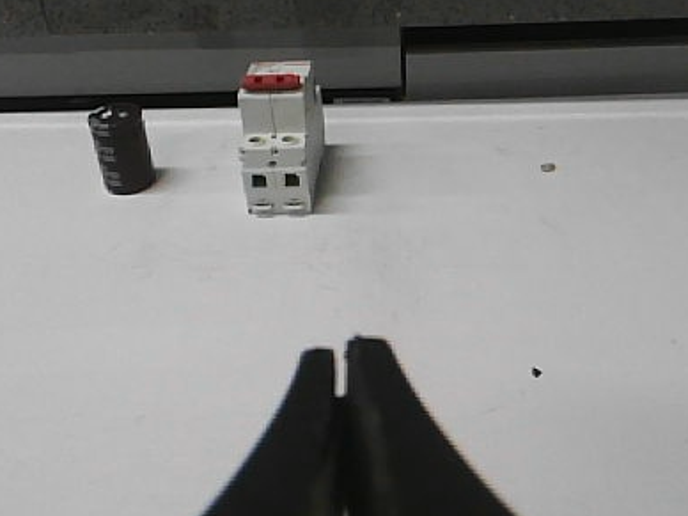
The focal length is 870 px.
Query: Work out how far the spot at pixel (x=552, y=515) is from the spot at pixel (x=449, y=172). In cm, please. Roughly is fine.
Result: Best guess: 23 cm.
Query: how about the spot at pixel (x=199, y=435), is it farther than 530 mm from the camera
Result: no
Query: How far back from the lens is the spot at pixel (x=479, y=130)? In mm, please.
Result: Roughly 535 mm.
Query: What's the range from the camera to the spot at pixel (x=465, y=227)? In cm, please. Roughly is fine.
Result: I'd say 45 cm.
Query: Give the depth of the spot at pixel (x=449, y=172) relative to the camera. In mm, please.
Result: Approximately 497 mm.
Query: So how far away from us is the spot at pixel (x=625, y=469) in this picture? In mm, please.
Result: Looks like 321 mm.
